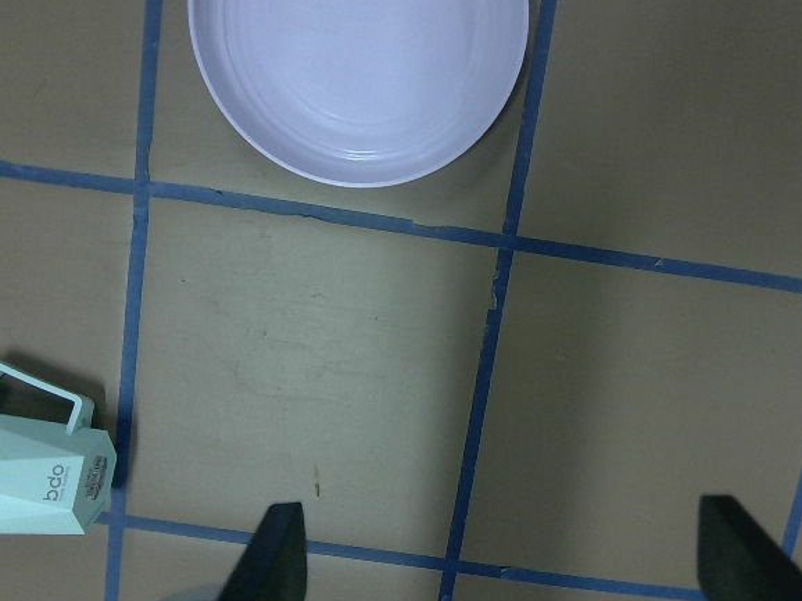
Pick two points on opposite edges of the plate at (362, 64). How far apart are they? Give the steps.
Actual size ≈ 19.2 cm
Opposite edges: (200, 67), (519, 67)
Size in pixels = 519 - 200 = 319 px
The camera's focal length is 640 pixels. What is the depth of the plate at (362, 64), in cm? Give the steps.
Depth = focal length · actual size / size in pixels = 640 · 19.2 / 319 = 38.5 cm
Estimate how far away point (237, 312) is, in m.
0.436
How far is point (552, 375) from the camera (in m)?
0.445
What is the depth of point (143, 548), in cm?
46.7
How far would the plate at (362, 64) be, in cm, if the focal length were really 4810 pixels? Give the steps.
Depth = focal length · actual size / size in pixels = 4810 · 19.2 / 319 = 289.5 cm
